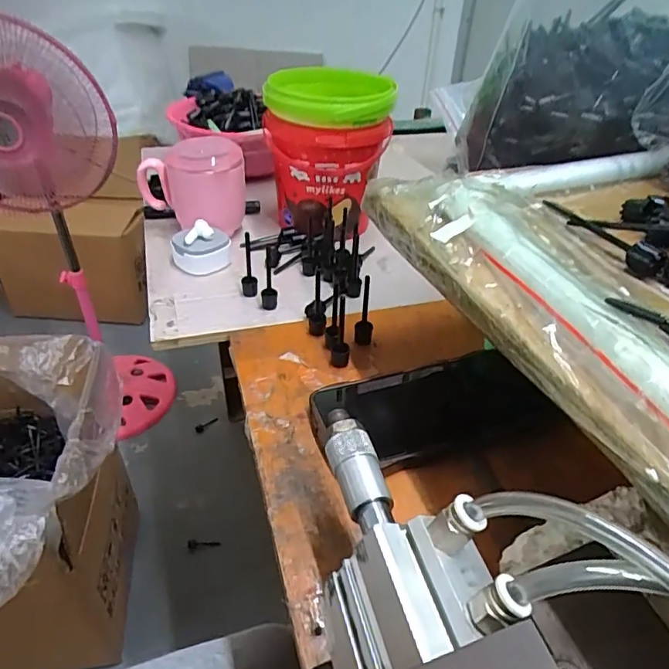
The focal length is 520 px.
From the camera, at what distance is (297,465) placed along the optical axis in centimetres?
33.9

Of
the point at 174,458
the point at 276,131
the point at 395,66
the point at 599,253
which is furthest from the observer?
the point at 395,66

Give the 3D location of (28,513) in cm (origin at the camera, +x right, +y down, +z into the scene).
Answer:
(-34.4, 20.1, 58.6)

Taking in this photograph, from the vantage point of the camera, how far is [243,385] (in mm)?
397

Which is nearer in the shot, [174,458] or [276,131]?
[276,131]

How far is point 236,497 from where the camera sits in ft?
3.572

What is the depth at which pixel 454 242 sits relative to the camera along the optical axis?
0.299 meters

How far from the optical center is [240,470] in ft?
3.746

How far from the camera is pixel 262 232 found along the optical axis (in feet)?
1.929

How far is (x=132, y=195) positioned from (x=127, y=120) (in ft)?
0.810

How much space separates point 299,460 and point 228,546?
813mm

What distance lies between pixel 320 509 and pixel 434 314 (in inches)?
8.77

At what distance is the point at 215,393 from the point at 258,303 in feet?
3.023

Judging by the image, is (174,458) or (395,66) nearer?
(174,458)

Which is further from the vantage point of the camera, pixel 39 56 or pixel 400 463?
pixel 39 56

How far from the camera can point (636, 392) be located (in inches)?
7.63

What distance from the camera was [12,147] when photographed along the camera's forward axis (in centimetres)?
86.2

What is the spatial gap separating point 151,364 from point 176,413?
0.609ft

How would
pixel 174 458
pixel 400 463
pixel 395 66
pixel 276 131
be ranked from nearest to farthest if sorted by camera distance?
pixel 400 463, pixel 276 131, pixel 174 458, pixel 395 66

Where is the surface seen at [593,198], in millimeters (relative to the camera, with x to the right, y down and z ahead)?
(181, -95, 364)

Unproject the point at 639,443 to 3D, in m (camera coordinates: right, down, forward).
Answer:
(0.109, 0.039, 0.186)

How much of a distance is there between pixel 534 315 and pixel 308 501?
17.4cm

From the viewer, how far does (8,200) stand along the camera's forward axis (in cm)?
99.0
